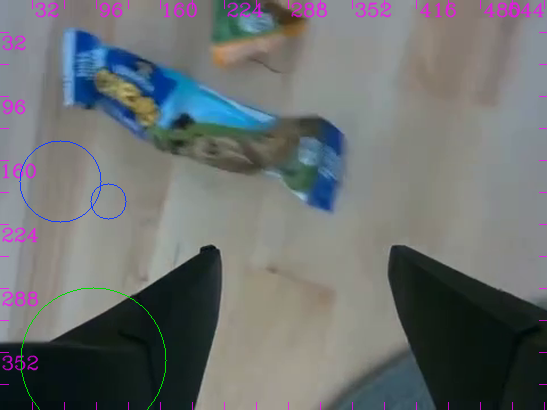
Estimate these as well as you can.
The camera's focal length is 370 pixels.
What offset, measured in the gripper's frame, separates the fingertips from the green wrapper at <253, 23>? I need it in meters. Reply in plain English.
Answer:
About 0.021 m to the left, 0.072 m up and 0.074 m forward.
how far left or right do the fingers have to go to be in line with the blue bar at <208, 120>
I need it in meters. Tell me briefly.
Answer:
Looks like 0.040 m to the left.
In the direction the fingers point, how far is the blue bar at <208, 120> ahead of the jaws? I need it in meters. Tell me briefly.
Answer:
About 0.061 m along the axis.
